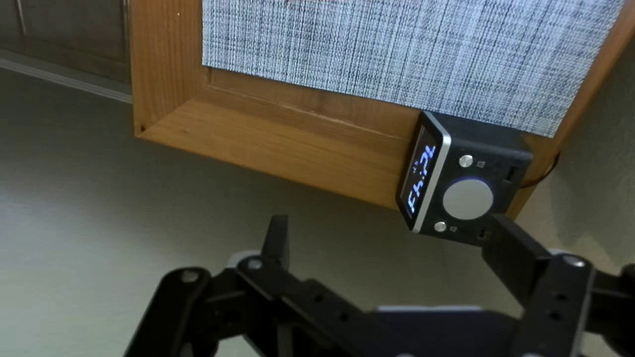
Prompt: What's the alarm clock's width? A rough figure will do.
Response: Approximately 10 centimetres.

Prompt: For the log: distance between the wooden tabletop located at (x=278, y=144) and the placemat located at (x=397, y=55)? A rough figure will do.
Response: Approximately 14 centimetres.

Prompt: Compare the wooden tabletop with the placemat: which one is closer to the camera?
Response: The placemat.

